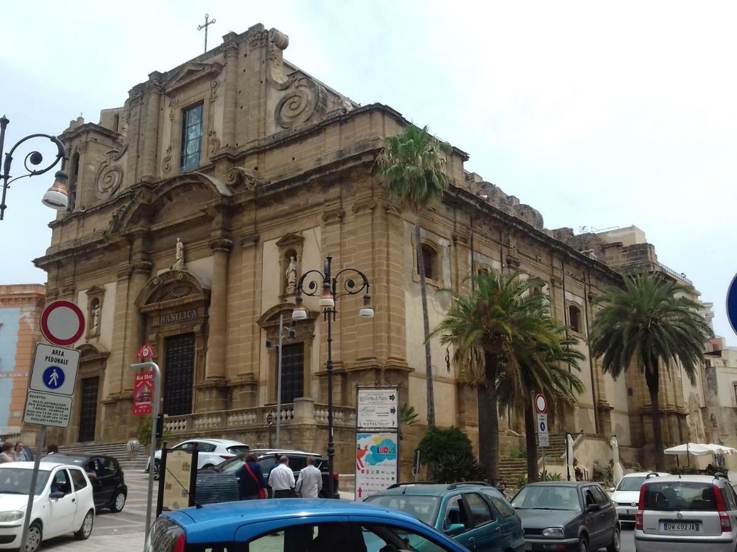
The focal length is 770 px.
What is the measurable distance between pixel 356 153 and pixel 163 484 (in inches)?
806

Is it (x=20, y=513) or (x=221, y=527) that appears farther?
(x=20, y=513)

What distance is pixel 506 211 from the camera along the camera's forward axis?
128 feet

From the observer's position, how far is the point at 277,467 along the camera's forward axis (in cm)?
1623

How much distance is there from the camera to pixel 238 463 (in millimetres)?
18359

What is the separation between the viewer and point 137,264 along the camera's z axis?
3881 centimetres

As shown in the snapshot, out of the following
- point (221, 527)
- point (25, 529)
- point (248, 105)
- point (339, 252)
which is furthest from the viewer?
point (248, 105)

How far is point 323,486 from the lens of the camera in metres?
18.9

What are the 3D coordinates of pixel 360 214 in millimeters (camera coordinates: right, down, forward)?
(-329, -2428, 30734)

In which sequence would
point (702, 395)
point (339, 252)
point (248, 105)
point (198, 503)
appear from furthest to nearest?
point (702, 395) > point (248, 105) > point (339, 252) > point (198, 503)

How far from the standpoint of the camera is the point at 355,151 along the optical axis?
31.4 m

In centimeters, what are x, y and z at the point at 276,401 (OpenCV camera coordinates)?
(-375, 509, 3138)

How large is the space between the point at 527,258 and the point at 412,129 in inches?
541

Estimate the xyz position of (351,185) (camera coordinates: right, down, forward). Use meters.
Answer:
(-0.68, -3.67, 31.36)

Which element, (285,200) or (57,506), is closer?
(57,506)

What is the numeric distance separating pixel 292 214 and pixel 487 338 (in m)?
12.4

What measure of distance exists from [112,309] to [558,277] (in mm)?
23869

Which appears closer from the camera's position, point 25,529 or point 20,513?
point 25,529

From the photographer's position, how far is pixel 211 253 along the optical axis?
35.8m

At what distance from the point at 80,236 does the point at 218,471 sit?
30.0m

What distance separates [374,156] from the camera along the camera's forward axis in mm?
30453

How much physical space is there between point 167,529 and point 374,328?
23784 mm

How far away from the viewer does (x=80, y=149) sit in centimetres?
4694
